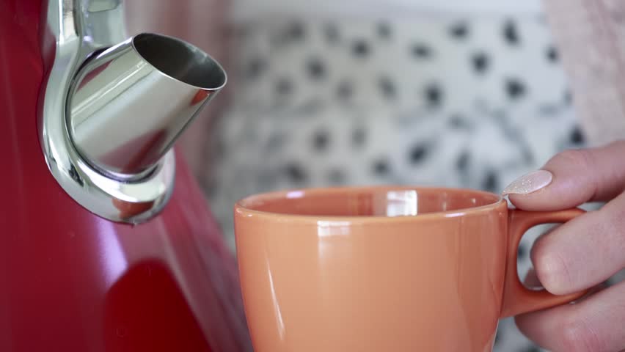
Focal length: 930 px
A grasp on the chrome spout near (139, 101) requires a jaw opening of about 36 millimeters.
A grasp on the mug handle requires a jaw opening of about 28 millimeters.
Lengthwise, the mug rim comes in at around 83 millimeters.
